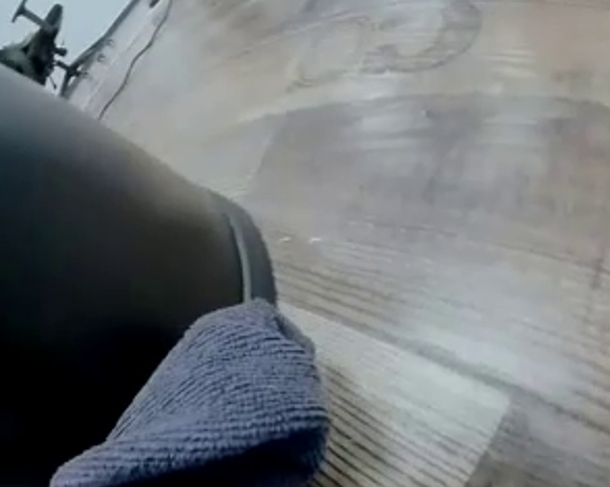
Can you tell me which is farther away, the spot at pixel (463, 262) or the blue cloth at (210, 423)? the spot at pixel (463, 262)
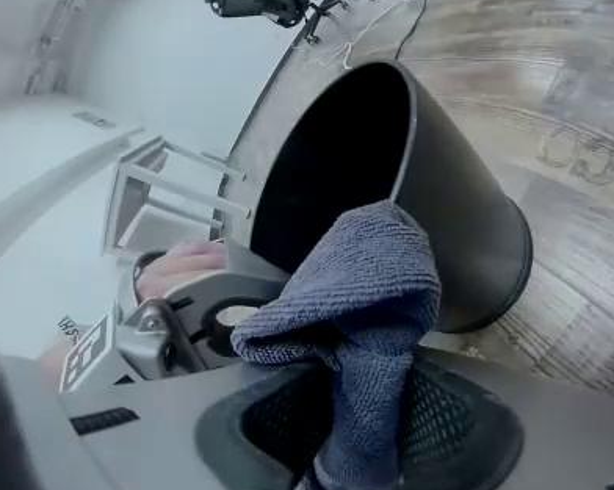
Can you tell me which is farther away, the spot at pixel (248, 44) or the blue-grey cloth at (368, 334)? the spot at pixel (248, 44)
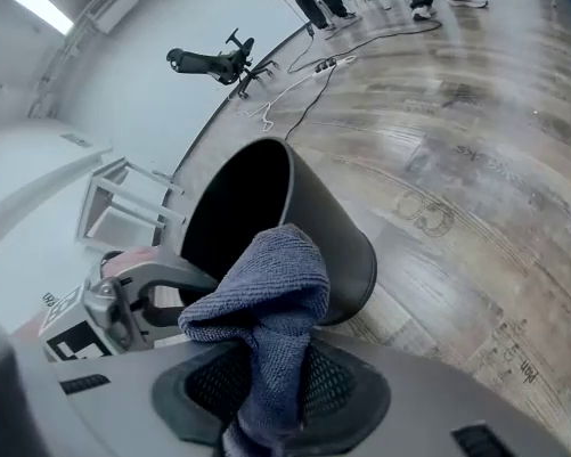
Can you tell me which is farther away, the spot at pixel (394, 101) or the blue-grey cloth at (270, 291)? the spot at pixel (394, 101)
